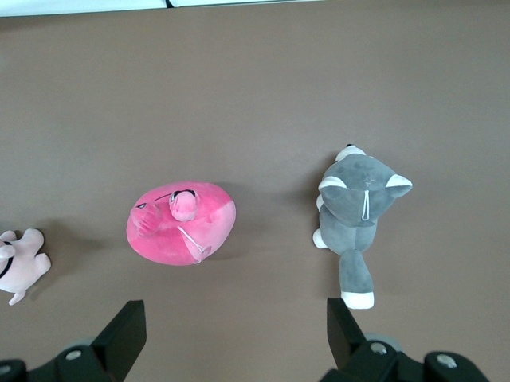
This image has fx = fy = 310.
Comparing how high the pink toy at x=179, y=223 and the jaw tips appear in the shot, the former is higher.
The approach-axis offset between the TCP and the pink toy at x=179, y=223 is 11.5 in.
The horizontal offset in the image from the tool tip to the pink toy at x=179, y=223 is 4.0 in left.
